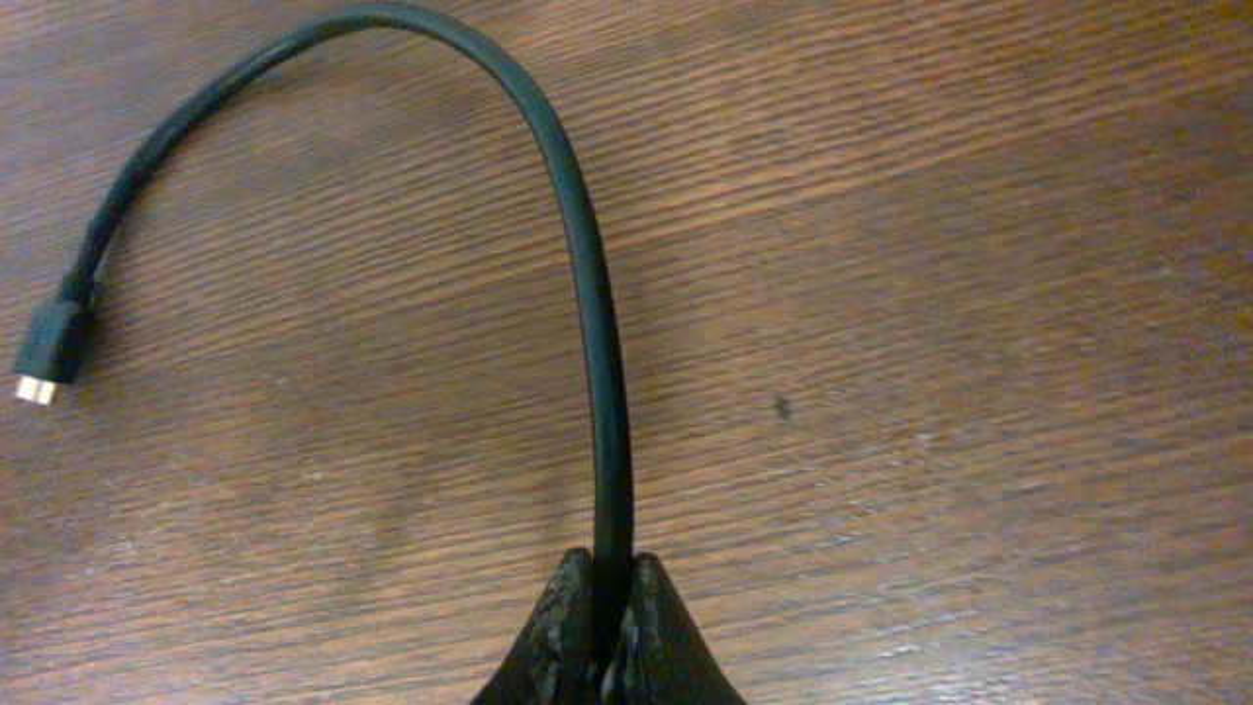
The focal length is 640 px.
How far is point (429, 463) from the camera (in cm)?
15.6
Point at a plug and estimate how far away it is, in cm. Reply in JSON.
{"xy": [53, 345], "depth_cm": 16.3}
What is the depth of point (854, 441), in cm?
14.2
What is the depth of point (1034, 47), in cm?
14.6
